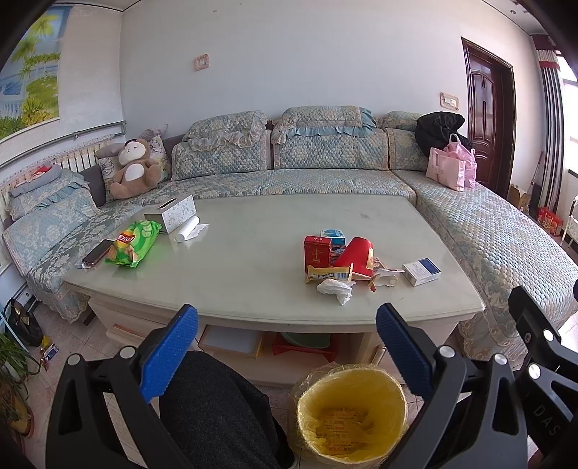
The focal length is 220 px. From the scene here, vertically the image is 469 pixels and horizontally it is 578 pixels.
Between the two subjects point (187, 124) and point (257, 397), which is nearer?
point (257, 397)

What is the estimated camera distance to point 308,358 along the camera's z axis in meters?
0.658

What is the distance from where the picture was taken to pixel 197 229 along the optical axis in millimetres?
756

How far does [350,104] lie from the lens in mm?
1718

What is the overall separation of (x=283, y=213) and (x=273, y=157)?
3.470ft

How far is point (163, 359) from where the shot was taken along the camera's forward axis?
0.240 ft

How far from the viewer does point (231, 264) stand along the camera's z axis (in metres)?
0.573

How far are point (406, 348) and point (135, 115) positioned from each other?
310.2 cm

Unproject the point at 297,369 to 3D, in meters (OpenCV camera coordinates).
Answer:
(0.038, 0.409, 0.636)

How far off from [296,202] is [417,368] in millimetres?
866

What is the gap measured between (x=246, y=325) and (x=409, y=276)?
378mm

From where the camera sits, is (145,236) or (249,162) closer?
(145,236)

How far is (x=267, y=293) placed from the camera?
47.4 centimetres

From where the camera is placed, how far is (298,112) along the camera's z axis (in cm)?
165.5

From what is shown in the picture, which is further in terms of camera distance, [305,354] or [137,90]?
[137,90]

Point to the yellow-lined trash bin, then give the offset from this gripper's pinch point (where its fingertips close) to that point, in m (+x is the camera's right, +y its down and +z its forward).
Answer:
(352,415), offset (0.222, 0.539, 0.418)

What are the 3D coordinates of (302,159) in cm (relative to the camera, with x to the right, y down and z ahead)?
(12.8, -65.6, 165.1)

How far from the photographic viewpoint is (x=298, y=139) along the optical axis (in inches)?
63.72
